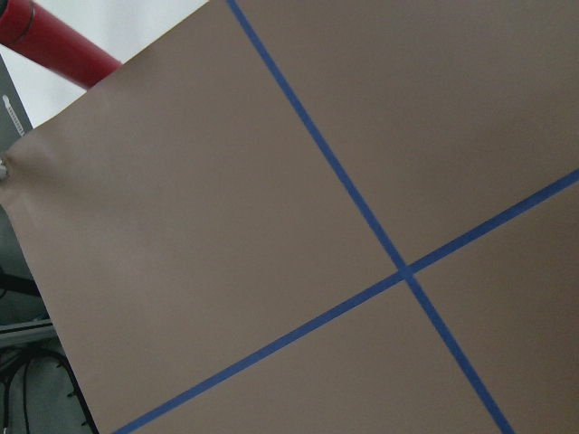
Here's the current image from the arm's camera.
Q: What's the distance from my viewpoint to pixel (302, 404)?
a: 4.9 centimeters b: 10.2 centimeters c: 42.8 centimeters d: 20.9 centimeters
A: c
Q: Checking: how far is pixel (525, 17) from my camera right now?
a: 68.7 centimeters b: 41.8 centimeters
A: b
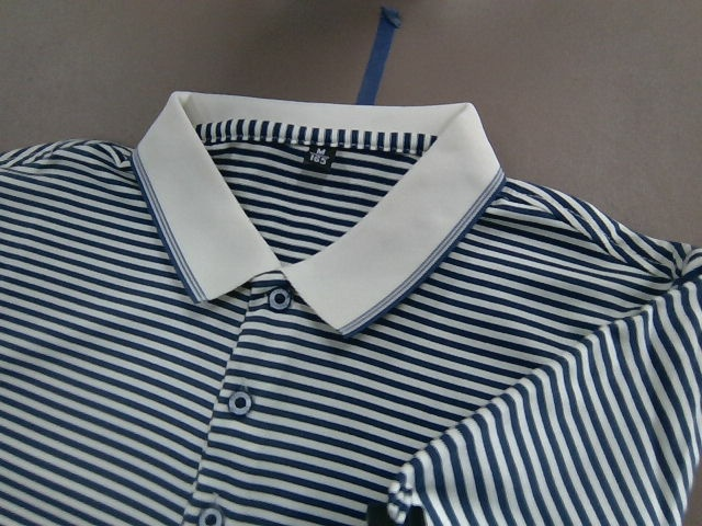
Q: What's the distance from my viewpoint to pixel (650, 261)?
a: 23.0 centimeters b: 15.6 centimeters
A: a
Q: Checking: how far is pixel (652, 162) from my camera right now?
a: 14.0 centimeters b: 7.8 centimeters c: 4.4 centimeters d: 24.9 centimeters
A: d
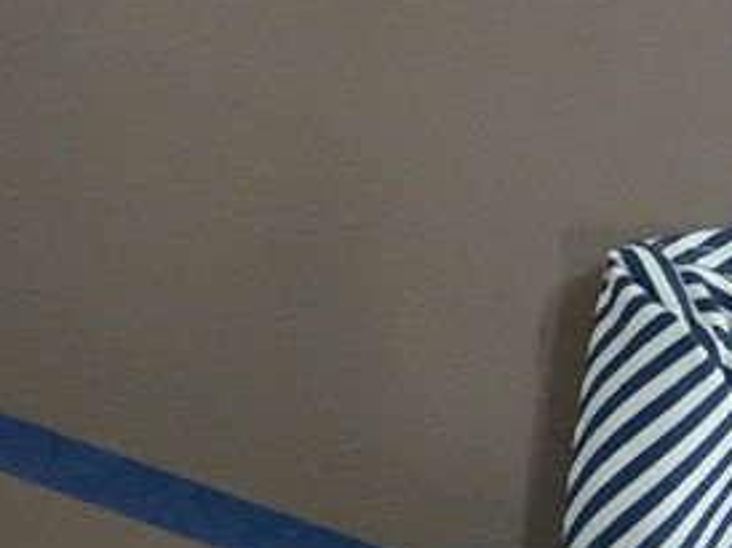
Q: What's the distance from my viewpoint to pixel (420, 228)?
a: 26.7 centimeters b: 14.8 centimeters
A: a
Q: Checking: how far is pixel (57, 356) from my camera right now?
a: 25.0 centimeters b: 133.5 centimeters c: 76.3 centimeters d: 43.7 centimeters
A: a
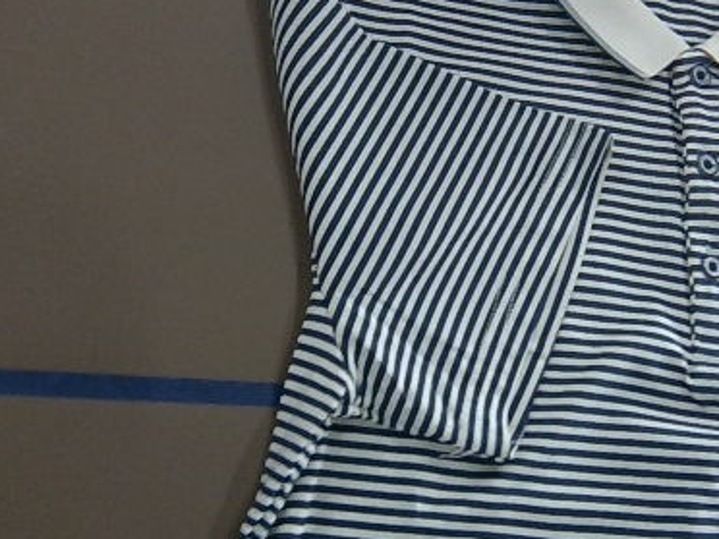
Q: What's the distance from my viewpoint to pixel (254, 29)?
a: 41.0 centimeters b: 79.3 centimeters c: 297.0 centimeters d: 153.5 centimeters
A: a
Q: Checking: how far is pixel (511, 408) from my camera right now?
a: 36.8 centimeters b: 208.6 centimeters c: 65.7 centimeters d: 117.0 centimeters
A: a
